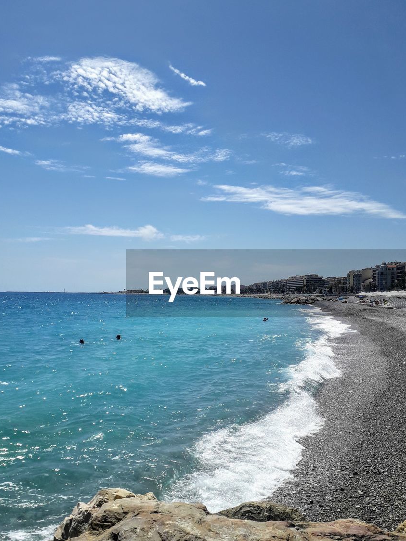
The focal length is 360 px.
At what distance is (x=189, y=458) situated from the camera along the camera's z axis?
388 inches

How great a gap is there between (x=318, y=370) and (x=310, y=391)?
4.45 m

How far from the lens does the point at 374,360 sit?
890 inches

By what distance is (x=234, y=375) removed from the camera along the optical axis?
19.9 m

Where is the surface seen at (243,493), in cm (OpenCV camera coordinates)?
(95, 521, 806)

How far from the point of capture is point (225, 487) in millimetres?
8350

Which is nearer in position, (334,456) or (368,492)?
(368,492)

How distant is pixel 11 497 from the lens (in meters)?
7.88

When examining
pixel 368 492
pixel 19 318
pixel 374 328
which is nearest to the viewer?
pixel 368 492

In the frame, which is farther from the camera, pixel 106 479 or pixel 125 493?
pixel 106 479

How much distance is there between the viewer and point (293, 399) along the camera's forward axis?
15.2 meters

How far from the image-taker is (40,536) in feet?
21.3

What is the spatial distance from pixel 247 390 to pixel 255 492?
8.79 meters

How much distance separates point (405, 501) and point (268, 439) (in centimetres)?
443

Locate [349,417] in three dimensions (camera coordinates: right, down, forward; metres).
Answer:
(5.31, 5.37, 12.75)

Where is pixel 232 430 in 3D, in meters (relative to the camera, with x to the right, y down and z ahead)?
(1.02, 5.52, 11.97)

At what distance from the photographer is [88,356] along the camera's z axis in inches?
1027

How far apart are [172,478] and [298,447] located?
13.3 feet

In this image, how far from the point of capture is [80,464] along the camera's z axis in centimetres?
941

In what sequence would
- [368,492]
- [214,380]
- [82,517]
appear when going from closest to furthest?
[82,517] → [368,492] → [214,380]

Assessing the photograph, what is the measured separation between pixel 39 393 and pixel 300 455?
12.1 metres

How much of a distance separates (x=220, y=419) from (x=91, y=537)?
9493 mm

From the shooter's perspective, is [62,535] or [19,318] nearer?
[62,535]
